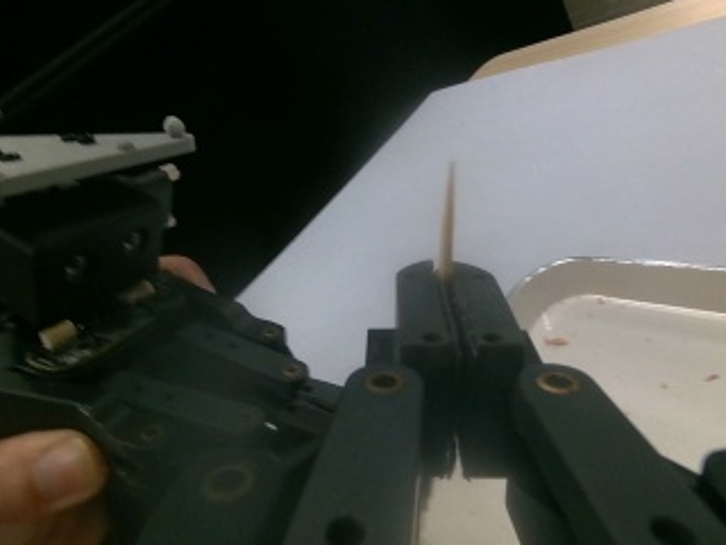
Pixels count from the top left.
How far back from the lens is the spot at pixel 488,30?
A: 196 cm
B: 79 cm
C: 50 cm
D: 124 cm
D
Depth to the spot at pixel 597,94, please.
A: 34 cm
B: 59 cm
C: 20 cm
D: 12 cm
A
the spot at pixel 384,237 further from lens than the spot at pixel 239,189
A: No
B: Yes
A
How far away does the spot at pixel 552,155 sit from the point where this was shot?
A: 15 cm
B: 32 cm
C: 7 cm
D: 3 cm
B
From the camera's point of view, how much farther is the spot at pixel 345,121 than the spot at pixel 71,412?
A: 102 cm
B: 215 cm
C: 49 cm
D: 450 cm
A
